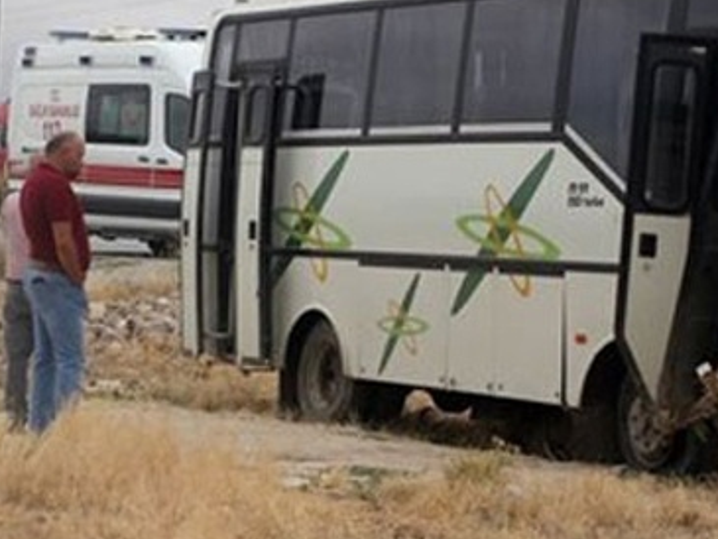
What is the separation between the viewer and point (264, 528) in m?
9.86

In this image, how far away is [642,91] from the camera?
543 inches

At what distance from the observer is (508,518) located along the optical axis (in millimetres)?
10935

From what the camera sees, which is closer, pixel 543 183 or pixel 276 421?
pixel 543 183

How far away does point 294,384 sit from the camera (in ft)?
61.6

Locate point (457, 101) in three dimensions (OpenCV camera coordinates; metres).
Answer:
(0.70, -1.20, 16.42)

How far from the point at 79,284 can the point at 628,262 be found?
132 inches

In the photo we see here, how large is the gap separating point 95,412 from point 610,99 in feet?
12.5

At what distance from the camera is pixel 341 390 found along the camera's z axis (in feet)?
59.7

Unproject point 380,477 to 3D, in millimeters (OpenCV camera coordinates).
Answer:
(119, 1136, 12660)

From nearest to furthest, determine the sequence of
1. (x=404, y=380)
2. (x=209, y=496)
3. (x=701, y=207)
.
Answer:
1. (x=209, y=496)
2. (x=701, y=207)
3. (x=404, y=380)

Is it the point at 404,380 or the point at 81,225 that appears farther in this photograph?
the point at 404,380

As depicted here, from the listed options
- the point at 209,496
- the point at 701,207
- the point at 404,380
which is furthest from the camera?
the point at 404,380

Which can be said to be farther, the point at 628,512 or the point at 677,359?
the point at 677,359

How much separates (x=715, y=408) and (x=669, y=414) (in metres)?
0.35

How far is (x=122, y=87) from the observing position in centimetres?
3273

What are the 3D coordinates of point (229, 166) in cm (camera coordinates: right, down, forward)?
(-108, -86, 1922)

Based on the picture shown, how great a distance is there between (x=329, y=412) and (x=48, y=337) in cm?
463

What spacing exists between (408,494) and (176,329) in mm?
14781

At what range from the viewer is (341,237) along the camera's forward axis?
17.8 metres

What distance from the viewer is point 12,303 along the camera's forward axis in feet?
49.2

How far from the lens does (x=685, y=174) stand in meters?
13.9

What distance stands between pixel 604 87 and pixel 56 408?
13.2 feet
